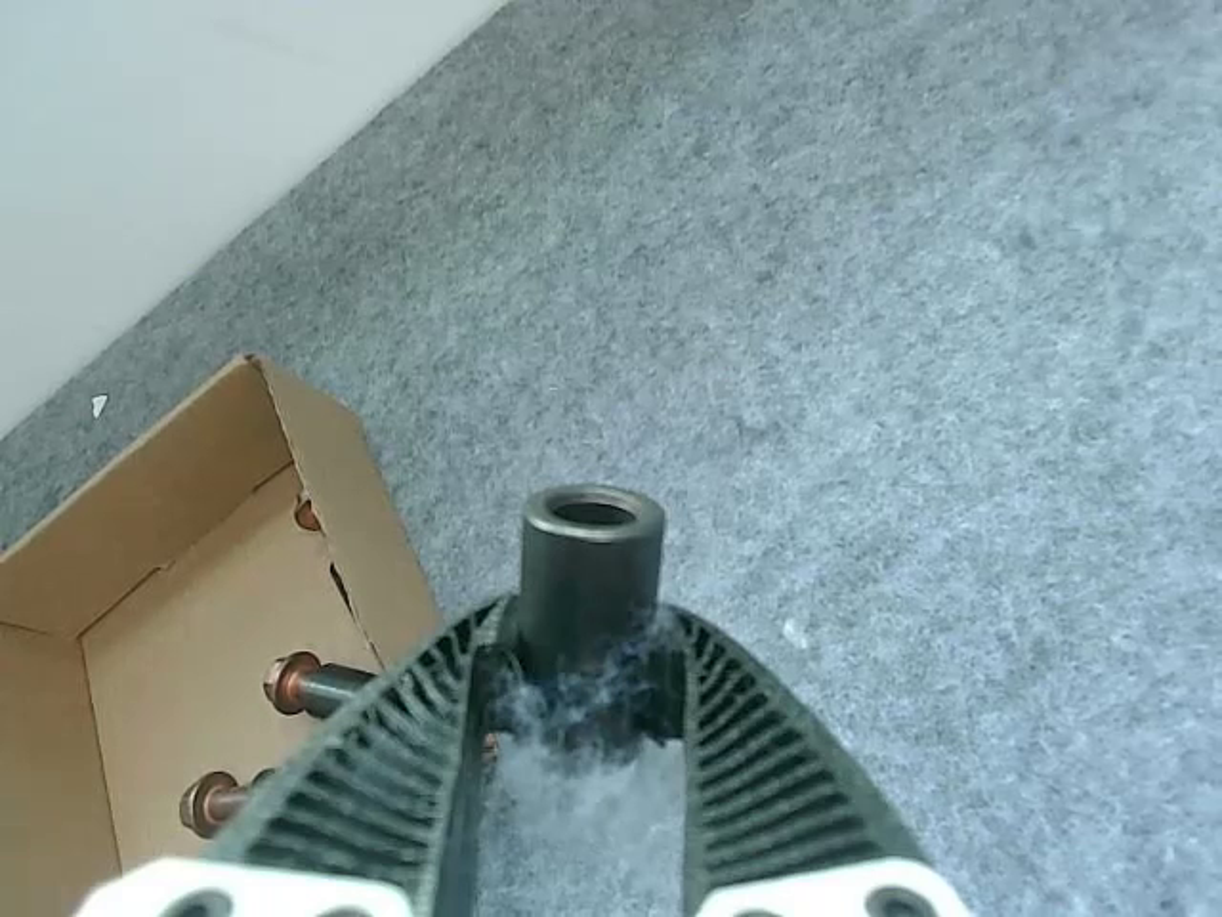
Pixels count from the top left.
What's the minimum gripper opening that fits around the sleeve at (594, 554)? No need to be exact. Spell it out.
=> eighteen millimetres
